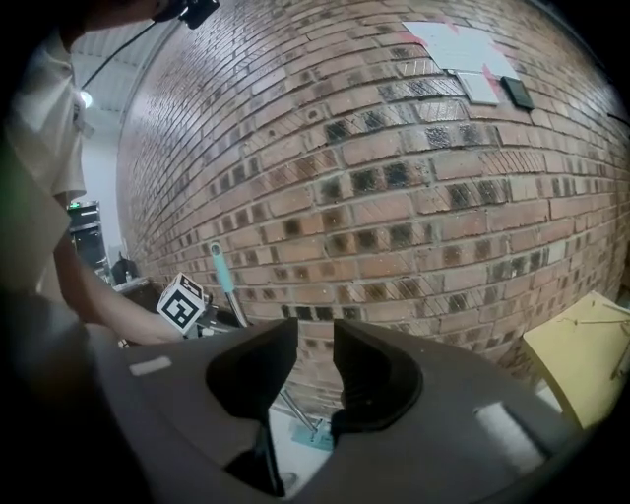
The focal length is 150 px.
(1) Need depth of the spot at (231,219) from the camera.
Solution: 0.41 m
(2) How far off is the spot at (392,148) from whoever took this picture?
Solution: 0.24 m
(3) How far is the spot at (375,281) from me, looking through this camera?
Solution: 0.31 m
